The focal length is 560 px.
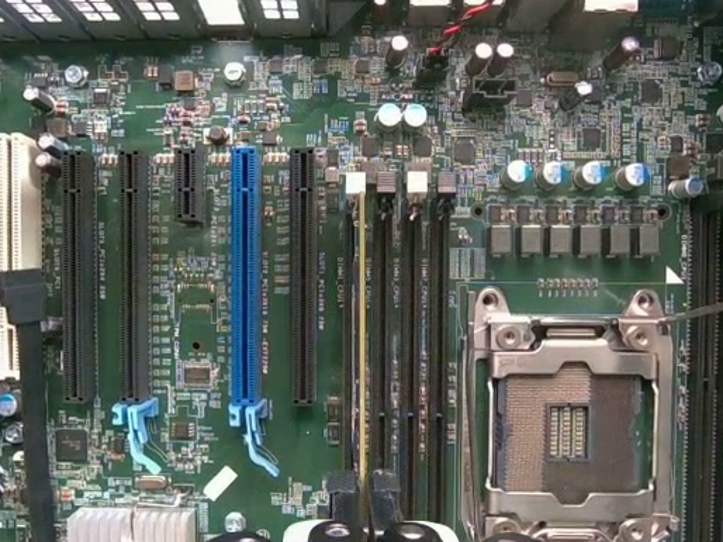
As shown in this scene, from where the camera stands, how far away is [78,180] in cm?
19.1

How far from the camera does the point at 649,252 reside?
0.659 ft

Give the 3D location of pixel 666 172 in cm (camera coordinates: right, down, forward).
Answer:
(11.0, -3.5, 20.8)

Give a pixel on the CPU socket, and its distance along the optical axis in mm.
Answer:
(567, 423), 201 mm

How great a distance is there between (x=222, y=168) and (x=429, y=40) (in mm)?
88

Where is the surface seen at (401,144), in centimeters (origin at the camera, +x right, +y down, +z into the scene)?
(1.4, -4.6, 20.5)

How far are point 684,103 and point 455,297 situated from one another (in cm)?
10.8

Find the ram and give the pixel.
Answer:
(362,337)

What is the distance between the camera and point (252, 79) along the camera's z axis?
204 mm

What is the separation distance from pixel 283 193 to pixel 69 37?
96mm

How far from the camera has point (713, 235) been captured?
205 mm

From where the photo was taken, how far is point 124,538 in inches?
7.34

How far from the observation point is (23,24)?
189mm

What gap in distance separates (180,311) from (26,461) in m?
0.08

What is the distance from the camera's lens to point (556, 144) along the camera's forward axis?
0.678 ft

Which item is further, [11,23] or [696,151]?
[696,151]

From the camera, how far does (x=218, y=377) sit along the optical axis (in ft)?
0.65
